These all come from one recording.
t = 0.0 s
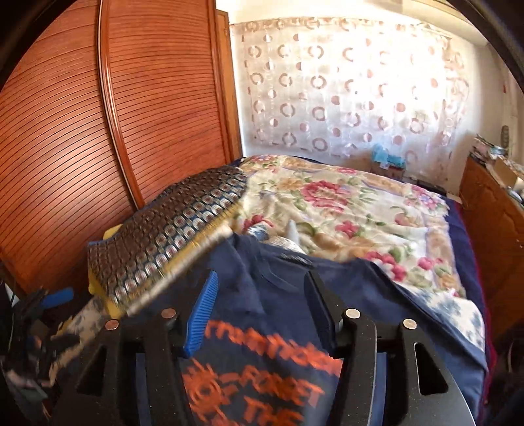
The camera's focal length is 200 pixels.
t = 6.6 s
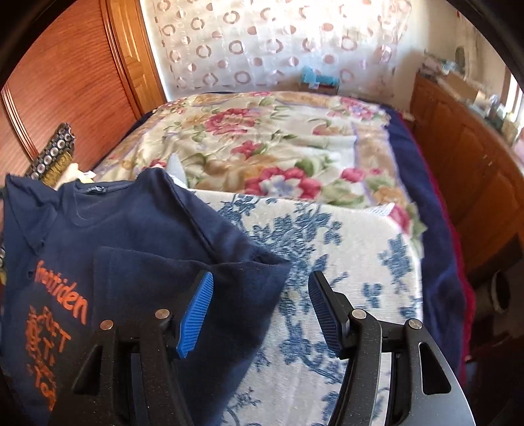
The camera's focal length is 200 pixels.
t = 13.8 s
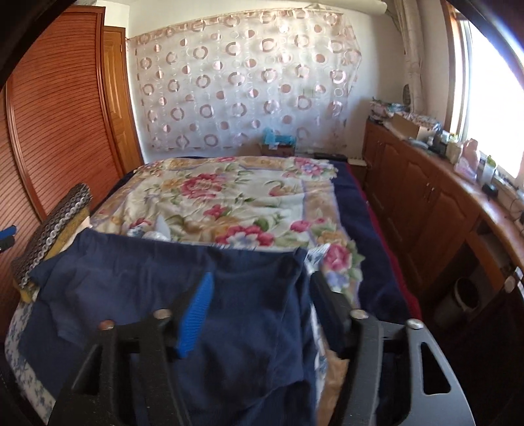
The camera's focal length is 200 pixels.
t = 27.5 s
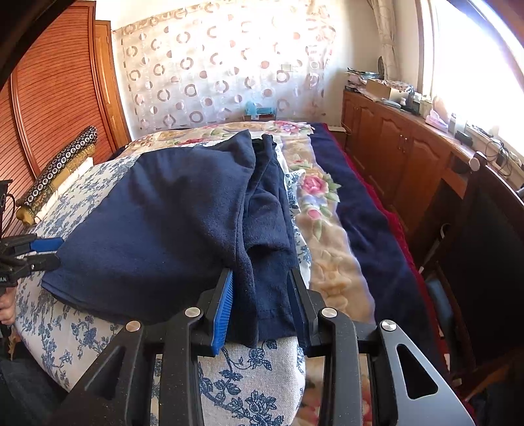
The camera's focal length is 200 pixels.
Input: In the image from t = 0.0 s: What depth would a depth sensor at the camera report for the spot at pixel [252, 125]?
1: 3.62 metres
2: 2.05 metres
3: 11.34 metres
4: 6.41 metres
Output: 2
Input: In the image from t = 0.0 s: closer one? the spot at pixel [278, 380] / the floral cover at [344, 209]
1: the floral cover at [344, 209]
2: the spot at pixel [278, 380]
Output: 2
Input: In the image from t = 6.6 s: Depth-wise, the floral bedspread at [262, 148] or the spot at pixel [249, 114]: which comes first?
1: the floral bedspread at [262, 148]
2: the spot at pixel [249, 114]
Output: 1
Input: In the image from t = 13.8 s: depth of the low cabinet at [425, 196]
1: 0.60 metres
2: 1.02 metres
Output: 2
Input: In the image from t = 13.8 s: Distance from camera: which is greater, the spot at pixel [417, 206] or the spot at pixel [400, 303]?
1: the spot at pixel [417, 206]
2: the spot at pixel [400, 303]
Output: 1
